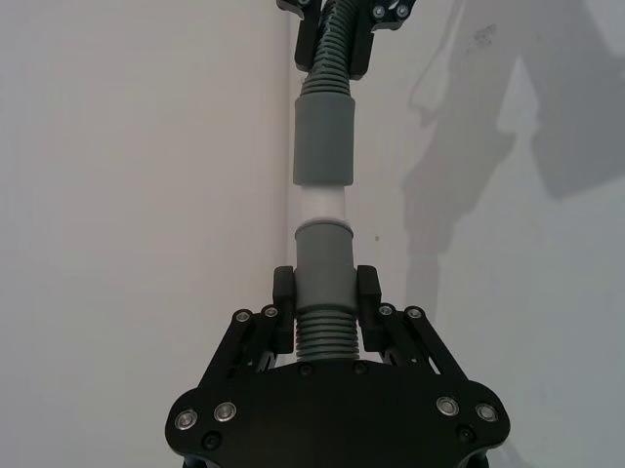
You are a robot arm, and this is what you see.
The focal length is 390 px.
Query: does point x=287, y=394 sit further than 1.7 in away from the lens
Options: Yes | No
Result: Yes
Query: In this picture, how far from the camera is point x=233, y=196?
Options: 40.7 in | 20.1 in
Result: 20.1 in
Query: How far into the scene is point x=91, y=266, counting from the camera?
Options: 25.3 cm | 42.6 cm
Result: 42.6 cm
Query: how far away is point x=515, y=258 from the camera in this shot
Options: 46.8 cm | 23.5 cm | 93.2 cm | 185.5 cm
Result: 23.5 cm
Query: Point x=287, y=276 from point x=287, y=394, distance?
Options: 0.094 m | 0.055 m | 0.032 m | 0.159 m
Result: 0.055 m
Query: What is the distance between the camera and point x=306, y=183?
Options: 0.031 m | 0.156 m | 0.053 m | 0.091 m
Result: 0.156 m
